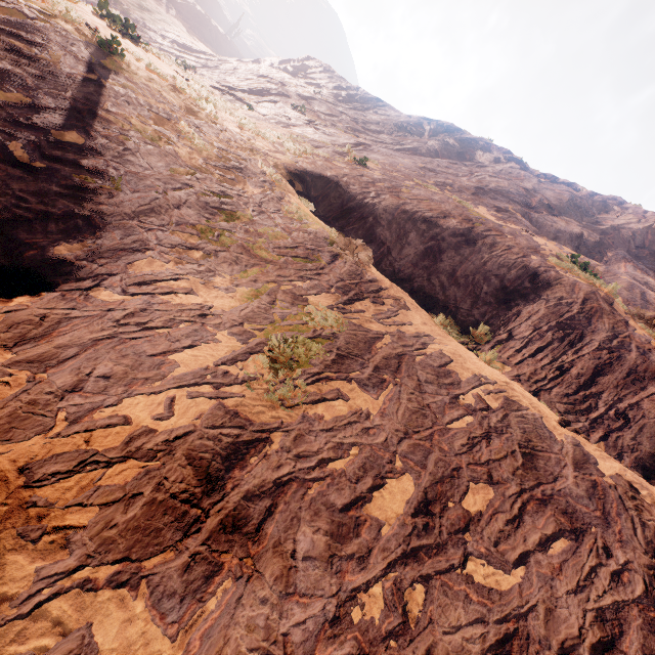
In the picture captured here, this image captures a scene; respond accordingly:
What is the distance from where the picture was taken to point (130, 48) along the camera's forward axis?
9.03 meters

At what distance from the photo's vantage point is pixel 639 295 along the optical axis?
1438 cm

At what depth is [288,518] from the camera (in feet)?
10.9

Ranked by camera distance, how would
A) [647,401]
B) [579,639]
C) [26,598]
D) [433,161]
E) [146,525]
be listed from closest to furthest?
[26,598] < [146,525] < [579,639] < [647,401] < [433,161]

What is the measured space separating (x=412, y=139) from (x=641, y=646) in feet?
122

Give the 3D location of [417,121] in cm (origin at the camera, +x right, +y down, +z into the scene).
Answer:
(961, -2214, 3516)

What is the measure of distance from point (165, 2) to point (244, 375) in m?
83.7

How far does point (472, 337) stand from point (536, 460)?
5.52 metres

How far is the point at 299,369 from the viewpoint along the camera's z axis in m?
4.83

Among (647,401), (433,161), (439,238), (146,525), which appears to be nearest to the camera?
(146,525)

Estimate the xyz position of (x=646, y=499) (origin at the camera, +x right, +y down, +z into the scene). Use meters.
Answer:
(4.34, 2.35, 4.46)

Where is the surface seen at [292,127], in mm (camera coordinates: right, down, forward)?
(-2170, -12295, 20125)

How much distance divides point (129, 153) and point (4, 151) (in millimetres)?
2000

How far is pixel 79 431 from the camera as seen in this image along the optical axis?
326 centimetres

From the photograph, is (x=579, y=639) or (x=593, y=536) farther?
(x=593, y=536)

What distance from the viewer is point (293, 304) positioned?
6.46 m

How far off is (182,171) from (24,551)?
24.4 feet

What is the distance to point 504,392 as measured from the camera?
19.2 ft

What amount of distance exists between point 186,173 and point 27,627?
26.0ft

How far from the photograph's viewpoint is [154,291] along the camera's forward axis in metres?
5.29

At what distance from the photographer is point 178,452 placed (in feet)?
11.2

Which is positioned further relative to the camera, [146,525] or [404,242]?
[404,242]

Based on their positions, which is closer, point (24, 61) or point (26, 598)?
point (26, 598)
